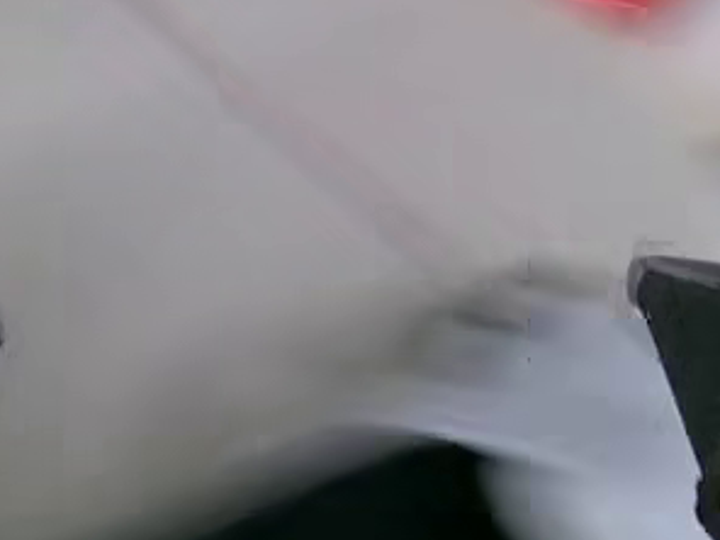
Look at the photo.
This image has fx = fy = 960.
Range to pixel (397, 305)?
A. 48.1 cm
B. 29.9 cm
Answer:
B
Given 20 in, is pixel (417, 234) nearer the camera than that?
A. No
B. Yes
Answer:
B
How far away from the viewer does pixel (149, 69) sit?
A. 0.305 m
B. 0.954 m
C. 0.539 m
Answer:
A
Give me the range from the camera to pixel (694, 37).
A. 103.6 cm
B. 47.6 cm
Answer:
B
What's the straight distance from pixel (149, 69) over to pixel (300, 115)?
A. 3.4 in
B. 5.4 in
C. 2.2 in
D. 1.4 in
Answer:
C
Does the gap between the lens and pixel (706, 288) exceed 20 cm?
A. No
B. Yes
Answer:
A
